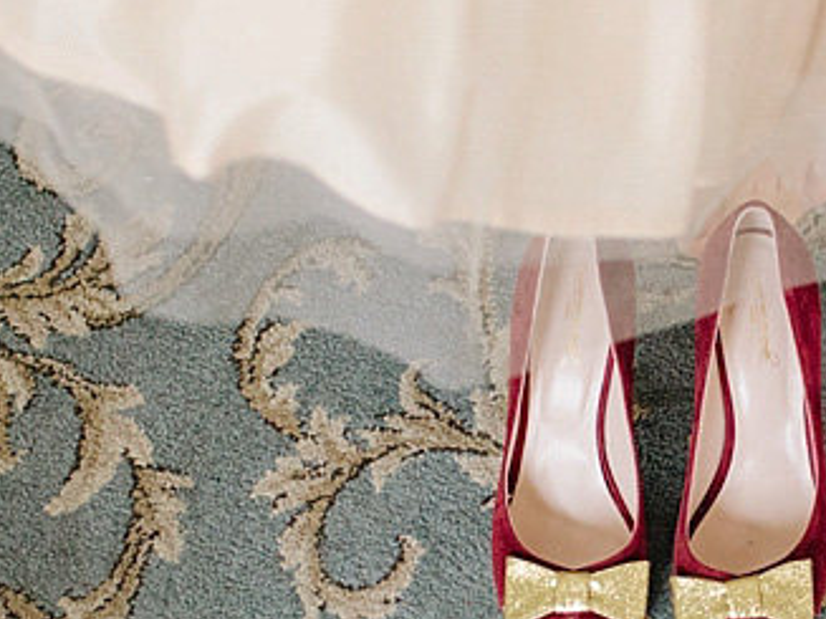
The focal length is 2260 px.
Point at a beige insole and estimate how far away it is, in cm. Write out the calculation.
Location: (756, 420)
Opposite edges: (748, 572), (756, 208)
Apparent span = √((756 − 748)² + (572 − 208)²) = 364 px
Real span ≈ 17.2 cm
Depth = focal length × real span ÷ apparent span = 2260 × 17.2 ÷ 364 = 106.8 cm
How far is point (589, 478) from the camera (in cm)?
105.9
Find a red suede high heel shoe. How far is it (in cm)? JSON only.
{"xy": [756, 461], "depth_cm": 106.8}
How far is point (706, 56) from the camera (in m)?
0.75
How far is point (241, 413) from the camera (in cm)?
110.6
